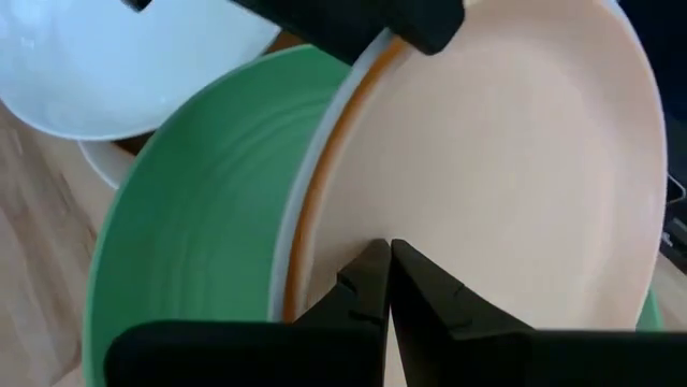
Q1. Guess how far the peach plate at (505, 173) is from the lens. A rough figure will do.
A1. 14 centimeters

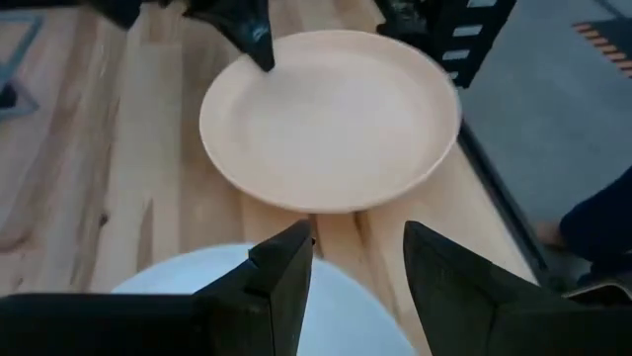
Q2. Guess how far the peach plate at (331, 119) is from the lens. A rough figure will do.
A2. 29 centimeters

